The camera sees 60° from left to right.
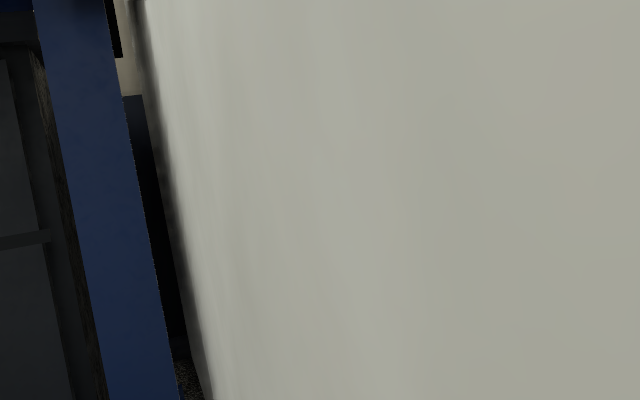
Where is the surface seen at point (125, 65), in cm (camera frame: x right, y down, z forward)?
(-65.0, -45.0, 186.5)

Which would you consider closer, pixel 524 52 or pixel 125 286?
pixel 524 52

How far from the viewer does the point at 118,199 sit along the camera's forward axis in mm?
1038

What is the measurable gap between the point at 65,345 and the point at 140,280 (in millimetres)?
442

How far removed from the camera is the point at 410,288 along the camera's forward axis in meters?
0.129

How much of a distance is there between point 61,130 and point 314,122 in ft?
3.167

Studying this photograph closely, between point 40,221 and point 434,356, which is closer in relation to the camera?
point 434,356

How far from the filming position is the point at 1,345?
1.231m

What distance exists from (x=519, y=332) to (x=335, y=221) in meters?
0.086

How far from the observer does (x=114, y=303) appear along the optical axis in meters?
1.031

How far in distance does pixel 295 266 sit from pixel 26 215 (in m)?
1.210

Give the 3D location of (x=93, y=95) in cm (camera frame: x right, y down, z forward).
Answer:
(-41.8, -19.3, 102.9)

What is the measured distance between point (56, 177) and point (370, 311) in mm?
1403

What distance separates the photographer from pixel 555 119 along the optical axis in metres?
0.075

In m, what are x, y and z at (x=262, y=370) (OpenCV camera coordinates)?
(-0.039, 0.115, 0.376)

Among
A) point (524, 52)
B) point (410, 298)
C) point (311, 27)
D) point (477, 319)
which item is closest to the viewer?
point (524, 52)

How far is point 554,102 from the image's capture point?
0.075 m

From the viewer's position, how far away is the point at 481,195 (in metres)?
0.095

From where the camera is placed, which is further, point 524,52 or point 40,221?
point 40,221

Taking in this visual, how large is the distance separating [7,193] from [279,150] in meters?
1.226

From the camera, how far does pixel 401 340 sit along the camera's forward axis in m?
0.139

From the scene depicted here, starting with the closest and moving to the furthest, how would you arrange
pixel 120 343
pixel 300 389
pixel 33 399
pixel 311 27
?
pixel 311 27 → pixel 300 389 → pixel 120 343 → pixel 33 399

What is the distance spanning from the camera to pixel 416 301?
127 mm
